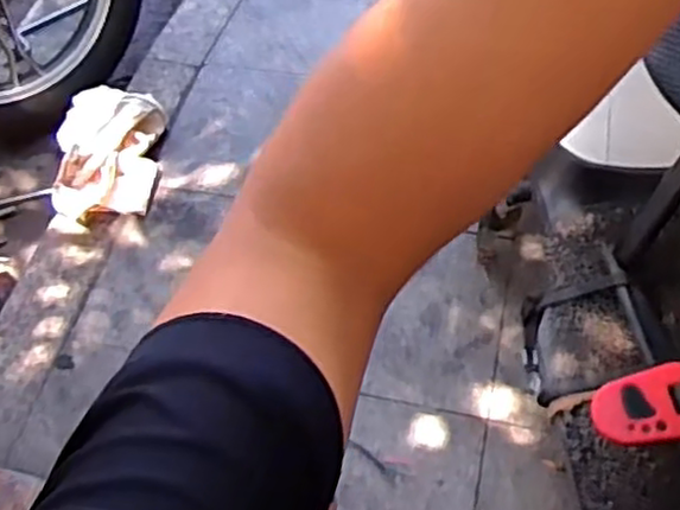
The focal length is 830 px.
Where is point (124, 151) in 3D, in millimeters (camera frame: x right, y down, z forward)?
(-342, -164, 1298)

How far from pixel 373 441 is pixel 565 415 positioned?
32.7 cm

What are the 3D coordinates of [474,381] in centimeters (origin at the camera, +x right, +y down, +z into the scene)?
(17.5, 16.6, 108.9)

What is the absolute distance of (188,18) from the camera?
156.5cm

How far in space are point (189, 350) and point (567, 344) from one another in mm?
609

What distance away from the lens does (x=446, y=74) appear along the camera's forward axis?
256mm

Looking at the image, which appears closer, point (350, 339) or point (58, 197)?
point (350, 339)

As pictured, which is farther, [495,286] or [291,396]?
[495,286]

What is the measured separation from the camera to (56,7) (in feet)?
5.427

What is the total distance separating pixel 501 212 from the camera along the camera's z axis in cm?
118.9

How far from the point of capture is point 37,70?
1.455m

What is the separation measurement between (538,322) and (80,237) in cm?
72.3

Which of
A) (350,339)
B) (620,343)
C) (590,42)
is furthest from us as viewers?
(620,343)

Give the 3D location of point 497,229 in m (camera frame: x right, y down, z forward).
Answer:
(0.223, -0.036, 1.176)

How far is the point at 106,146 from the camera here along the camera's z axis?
129.5 cm

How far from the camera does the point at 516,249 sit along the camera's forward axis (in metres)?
1.206

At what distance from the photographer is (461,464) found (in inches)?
40.35

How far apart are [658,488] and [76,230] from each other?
88.3cm

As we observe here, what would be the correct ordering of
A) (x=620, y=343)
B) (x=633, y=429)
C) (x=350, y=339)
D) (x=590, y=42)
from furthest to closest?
(x=620, y=343) > (x=633, y=429) > (x=350, y=339) > (x=590, y=42)

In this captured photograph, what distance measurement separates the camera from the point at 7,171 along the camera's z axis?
4.554 ft

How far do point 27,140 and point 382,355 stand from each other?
29.09 inches

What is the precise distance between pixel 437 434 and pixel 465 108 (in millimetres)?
835

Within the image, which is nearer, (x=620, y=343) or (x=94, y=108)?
(x=620, y=343)
